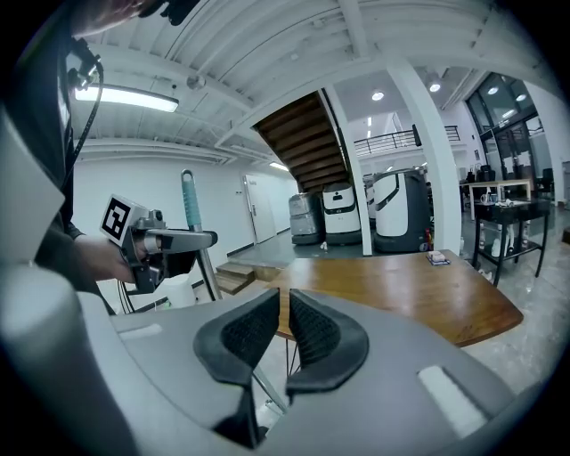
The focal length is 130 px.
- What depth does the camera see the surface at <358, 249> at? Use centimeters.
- I'd say 189.2 centimeters.
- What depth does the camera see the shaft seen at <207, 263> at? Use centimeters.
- I'd say 19.4 centimeters.
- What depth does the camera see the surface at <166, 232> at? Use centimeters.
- I'd say 15.7 centimeters.
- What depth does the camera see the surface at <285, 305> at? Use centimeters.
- I'd say 48.5 centimeters.
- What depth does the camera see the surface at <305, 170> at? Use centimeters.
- I'd say 303.0 centimeters.
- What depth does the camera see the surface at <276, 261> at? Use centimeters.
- I'd say 220.2 centimeters.
